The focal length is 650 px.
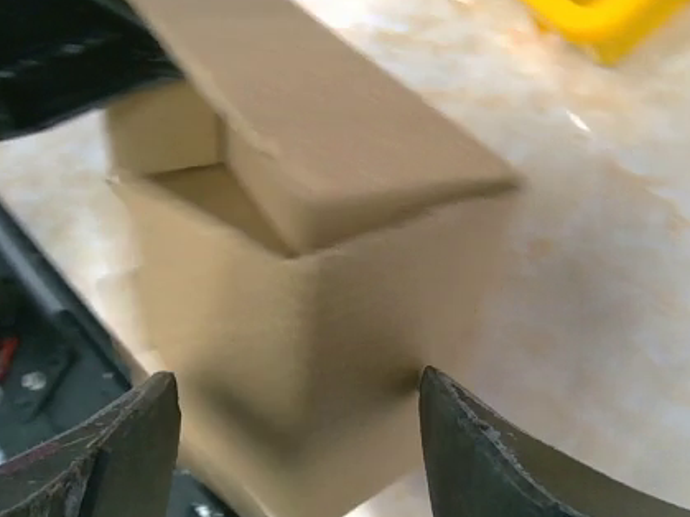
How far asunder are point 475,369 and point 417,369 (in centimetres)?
18.2

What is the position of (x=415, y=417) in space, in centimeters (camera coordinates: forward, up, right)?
(16.9, -4.2, 1.9)

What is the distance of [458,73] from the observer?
0.378 metres

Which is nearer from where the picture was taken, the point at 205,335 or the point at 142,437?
the point at 142,437

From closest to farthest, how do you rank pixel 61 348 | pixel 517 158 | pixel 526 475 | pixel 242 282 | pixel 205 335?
1. pixel 526 475
2. pixel 242 282
3. pixel 205 335
4. pixel 517 158
5. pixel 61 348

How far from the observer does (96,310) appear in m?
0.473

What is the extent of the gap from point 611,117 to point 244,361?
0.257m

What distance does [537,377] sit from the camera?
312 millimetres

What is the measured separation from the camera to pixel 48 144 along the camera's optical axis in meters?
0.557

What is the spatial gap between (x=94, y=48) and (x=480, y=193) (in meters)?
0.170

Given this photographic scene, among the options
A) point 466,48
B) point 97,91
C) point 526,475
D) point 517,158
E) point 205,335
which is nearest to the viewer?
point 526,475

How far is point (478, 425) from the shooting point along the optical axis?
10.9 cm

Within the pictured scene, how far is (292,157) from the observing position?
0.120 metres

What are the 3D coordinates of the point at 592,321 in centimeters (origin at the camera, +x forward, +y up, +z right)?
(30.7, -3.0, 11.6)

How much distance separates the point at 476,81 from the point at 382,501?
0.772 ft

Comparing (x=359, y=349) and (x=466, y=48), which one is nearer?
(x=359, y=349)

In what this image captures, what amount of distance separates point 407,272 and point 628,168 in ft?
0.756

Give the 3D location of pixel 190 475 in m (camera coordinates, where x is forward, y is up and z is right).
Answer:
(0.391, -0.135, -0.097)

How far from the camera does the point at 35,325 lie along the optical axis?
49.1 centimetres

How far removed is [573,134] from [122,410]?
28.7 centimetres

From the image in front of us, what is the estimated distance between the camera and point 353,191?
0.114m

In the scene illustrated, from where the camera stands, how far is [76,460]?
88 mm

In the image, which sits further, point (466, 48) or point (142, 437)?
point (466, 48)
